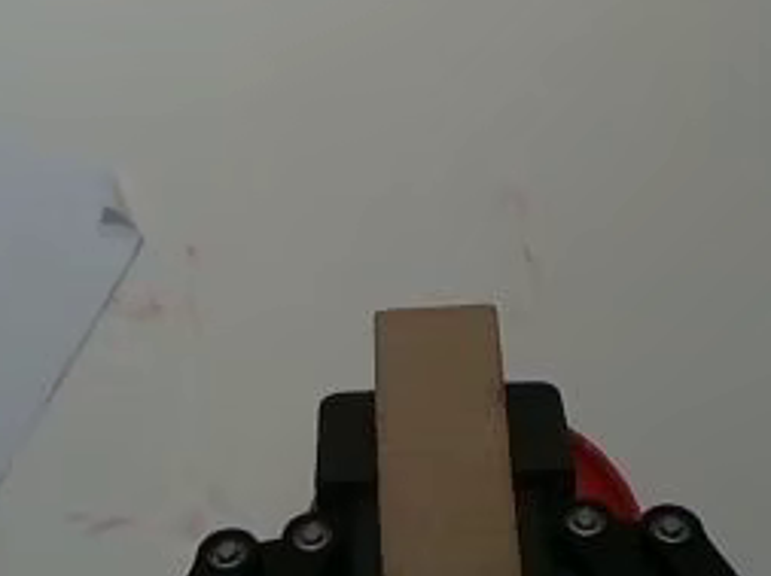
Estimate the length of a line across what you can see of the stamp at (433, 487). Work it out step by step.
Physical span ~ 1.7 cm
Opposite edges: (380, 490), (514, 484)
Span in pixels = sqrt((514 - 380)**2 + (490 - 484)**2) = 134 px
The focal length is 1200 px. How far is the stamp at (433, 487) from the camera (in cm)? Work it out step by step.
Depth = focal length * physical span / span in pixels = 1200 * 1.7 / 134 = 15.2 cm
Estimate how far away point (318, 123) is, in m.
0.300
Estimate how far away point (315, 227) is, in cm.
28.0
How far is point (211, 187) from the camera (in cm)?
28.8
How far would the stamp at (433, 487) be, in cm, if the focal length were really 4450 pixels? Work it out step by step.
Depth = focal length * physical span / span in pixels = 4450 * 1.7 / 134 = 56.5 cm
